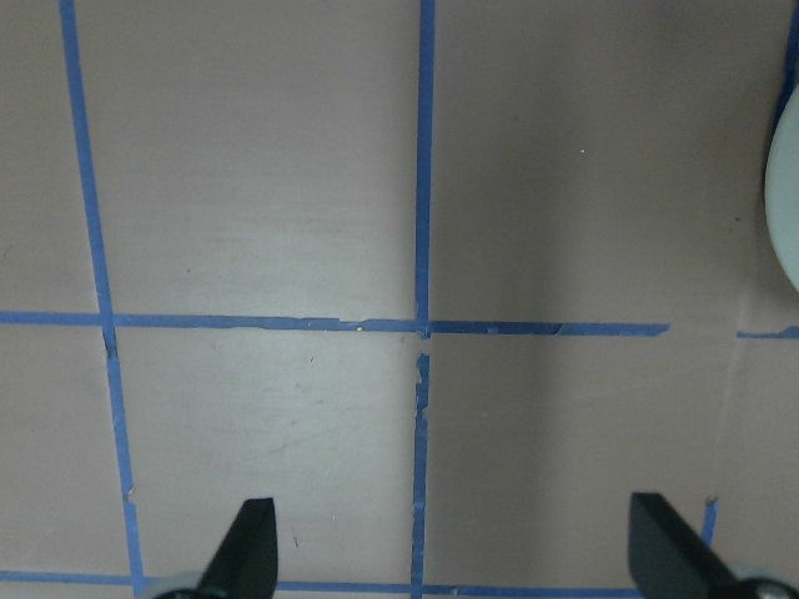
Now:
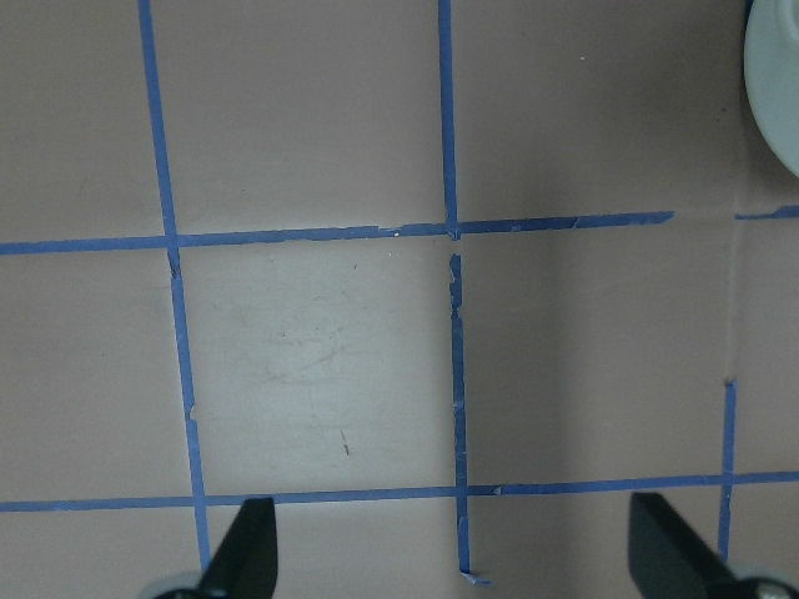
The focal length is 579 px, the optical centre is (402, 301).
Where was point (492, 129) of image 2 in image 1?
[474, 222]
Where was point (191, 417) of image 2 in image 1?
[129, 500]
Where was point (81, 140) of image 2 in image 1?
[3, 203]
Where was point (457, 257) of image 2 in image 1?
[426, 357]
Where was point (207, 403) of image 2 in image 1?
[147, 488]
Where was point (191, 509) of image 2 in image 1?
[129, 588]
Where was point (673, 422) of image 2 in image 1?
hidden
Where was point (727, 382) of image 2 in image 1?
[708, 502]
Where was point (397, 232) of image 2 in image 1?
[360, 327]
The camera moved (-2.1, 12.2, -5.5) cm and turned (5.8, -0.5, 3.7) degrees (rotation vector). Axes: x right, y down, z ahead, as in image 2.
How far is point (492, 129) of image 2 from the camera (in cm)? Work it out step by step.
Same point in image 1: (474, 222)
Lens distortion: small
With the camera's turn undone = (474, 222) rotated by (-5.8, 0.5, -3.7) degrees = (475, 276)
Shift in y = 276 - 129 = 147 px
Pixels from centre = 276 - 301 = -25 px
Depth = (focal length * move down - pixels from centre * move ahead) / shift = (579 * 12.2 - (-25) * (-5.5)) / 147 = (7063.8 - 137.5) / 147 = 6926.3 / 147 = 47.1 cm
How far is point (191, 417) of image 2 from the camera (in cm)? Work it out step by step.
Same point in image 1: (129, 500)
Lens distortion: small
With the camera's turn undone = (129, 500) rotated by (-5.8, 0.5, -3.7) degrees = (139, 585)
Shift in y = 585 - 417 = 168 px
Pixels from centre = 585 - 301 = 284 px
Depth = (focal length * move down - pixels from centre * move ahead) / shift = (579 * 12.2 - 284 * (-5.5)) / 168 = (7063.8 - (-1562)) / 168 = 8625.8 / 168 = 51.3 cm
